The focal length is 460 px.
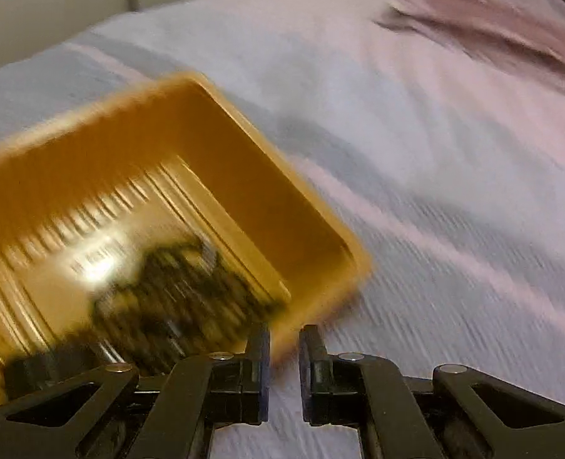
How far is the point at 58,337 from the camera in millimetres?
272

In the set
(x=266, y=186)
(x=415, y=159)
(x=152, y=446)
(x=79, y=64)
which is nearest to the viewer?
(x=152, y=446)

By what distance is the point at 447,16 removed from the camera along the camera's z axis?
2.438ft

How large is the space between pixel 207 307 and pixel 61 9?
1.666 meters

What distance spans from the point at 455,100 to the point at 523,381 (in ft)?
1.389

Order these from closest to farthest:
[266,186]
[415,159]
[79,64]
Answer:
1. [266,186]
2. [415,159]
3. [79,64]

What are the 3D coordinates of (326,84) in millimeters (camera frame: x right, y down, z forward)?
(54, -180, 563)

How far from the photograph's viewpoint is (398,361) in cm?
28.7

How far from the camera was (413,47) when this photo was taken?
0.720 meters

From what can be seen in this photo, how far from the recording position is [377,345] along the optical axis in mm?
297

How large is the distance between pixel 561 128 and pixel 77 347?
64.5cm

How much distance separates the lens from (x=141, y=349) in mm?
257

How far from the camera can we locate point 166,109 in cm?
34.4

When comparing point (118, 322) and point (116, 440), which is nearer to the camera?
point (116, 440)

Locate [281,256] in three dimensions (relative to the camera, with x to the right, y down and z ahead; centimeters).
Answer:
(0.0, 2.0, 34.3)

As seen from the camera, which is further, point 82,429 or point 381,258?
point 381,258

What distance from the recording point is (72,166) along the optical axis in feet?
1.008

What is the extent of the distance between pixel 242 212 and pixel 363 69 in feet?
1.216

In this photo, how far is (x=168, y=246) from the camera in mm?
328

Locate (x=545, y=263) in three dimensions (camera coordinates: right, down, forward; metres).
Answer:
(0.218, 0.029, 0.345)

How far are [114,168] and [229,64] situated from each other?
0.329 metres

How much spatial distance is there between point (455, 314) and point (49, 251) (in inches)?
11.32

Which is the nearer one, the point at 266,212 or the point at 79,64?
the point at 266,212
